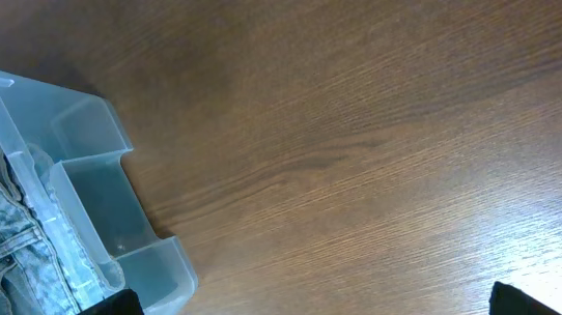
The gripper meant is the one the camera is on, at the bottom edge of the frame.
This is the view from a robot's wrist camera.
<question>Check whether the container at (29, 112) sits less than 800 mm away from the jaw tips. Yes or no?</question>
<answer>Yes.</answer>
